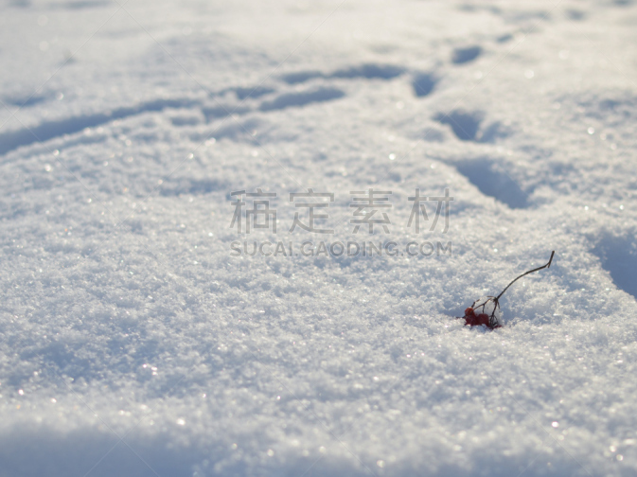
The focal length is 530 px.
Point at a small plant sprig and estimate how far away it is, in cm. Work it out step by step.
Location: (491, 305)
Edges: (465, 325), (554, 252)
Span in pixels = √((554 − 465)² + (325 − 252)²) = 115 px
Real span ≈ 8.3 cm
Distance = focal length × real span / span in pixels = 530 × 8.3 / 115 = 38.3 cm
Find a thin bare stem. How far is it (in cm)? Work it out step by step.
Location: (526, 273)
Edges: (496, 297), (553, 257)
Span in pixels = √((553 − 496)² + (297 − 257)²) = 70 px
Real span ≈ 5.1 cm
Distance = focal length × real span / span in pixels = 530 × 5.1 / 70 = 38.6 cm
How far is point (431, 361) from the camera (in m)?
0.35
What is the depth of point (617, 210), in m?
0.48
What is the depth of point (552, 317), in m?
0.39
